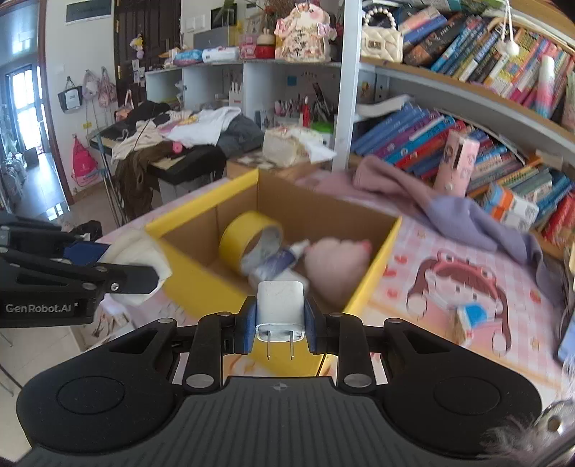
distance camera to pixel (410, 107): 57.9 cm
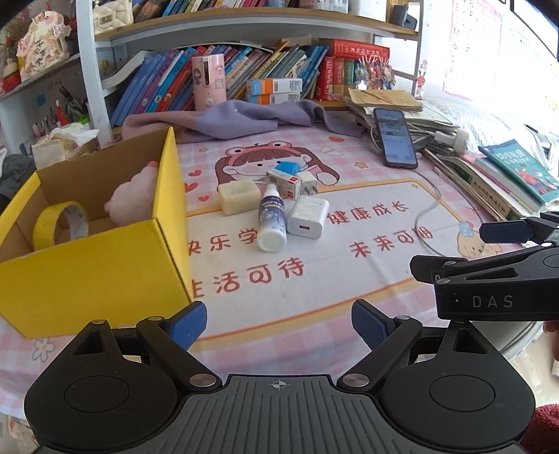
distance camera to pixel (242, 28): 62.4 cm
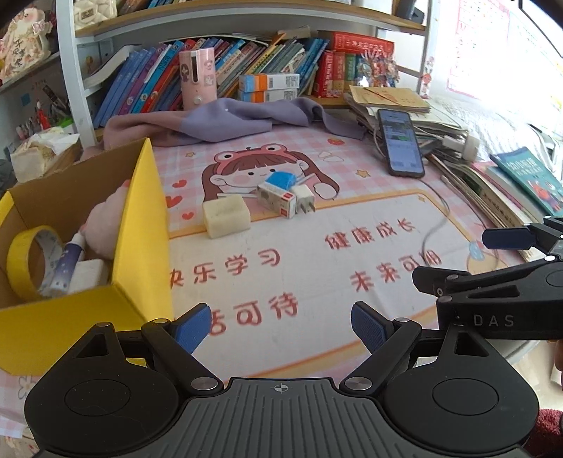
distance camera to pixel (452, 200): 39.8 cm
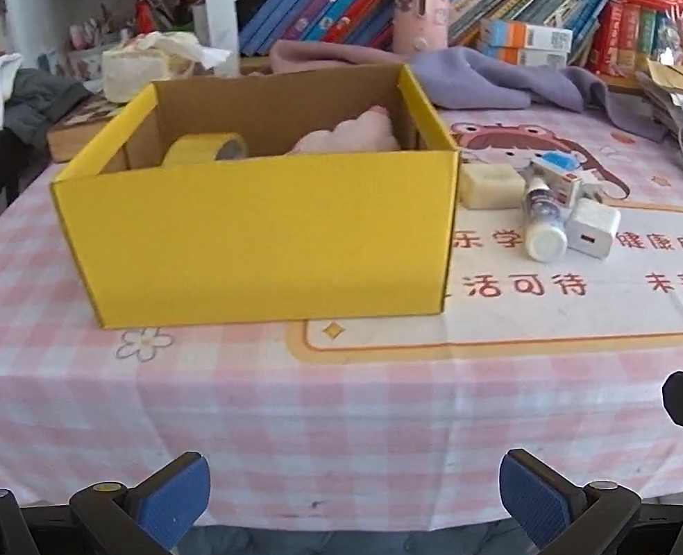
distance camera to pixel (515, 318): 34.3 cm
